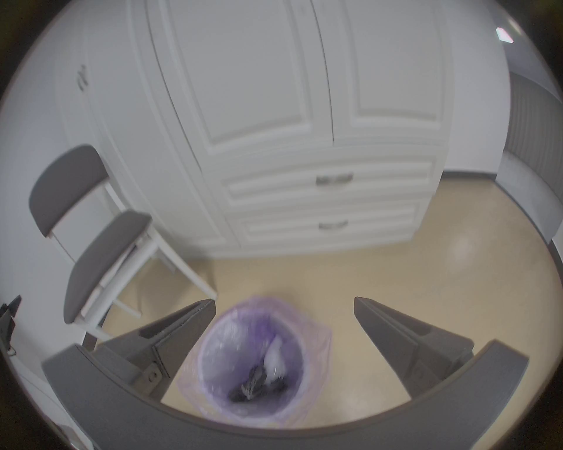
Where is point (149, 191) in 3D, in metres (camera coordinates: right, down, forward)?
(-0.537, -0.136, 0.488)

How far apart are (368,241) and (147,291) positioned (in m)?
1.196

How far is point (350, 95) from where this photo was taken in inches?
10.69

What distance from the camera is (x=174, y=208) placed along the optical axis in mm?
543

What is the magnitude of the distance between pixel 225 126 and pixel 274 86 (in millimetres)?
159

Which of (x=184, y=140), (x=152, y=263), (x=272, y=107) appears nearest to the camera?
(x=272, y=107)

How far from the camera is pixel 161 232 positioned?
0.656 metres

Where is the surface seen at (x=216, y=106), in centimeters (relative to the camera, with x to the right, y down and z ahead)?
(-16.3, -29.9, 30.5)

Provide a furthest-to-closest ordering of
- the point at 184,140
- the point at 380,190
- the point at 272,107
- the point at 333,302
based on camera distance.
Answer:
the point at 333,302, the point at 380,190, the point at 184,140, the point at 272,107

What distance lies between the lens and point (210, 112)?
31.5 cm

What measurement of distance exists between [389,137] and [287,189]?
12.98 inches

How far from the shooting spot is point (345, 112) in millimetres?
300

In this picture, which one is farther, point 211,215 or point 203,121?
point 211,215

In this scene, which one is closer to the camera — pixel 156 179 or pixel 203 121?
pixel 203 121

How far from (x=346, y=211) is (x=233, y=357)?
0.534m

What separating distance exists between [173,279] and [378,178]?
40.82 inches

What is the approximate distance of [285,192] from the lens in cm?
46.5

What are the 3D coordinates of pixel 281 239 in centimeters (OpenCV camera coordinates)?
(0.1, 5.9, 62.2)

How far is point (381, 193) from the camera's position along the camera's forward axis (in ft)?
1.423

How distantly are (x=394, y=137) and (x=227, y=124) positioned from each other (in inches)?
17.62

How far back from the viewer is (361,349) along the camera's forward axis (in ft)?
1.156

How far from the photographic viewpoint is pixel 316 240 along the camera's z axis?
2.018 ft

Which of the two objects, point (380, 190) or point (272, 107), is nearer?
point (272, 107)
